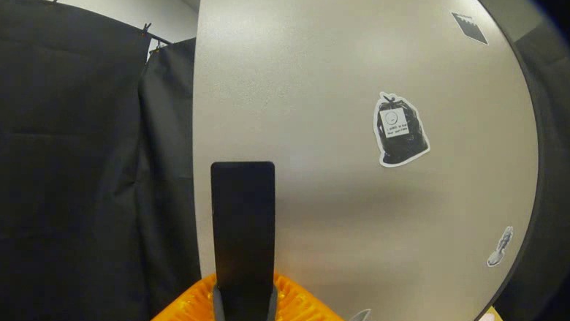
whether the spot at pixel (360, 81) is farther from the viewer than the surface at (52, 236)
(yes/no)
no

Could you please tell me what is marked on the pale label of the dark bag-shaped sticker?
A round symbol above small lettering

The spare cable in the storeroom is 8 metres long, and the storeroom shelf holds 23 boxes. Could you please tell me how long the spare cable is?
The spare cable is 8 metres long.

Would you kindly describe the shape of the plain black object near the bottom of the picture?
It is a long, flat rectangle with slightly rounded corners.

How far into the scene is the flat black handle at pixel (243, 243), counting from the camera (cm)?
12 centimeters

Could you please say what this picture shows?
A close wide-angle view shows a pale, smooth surface with a few stickers on it, a black object and orange gripper parts in front, and dark curtains hanging behind.

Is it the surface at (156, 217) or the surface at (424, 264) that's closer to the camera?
the surface at (424, 264)

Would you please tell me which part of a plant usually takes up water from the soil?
The roots usually take up water from the soil.

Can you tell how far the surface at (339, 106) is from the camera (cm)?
17 centimeters

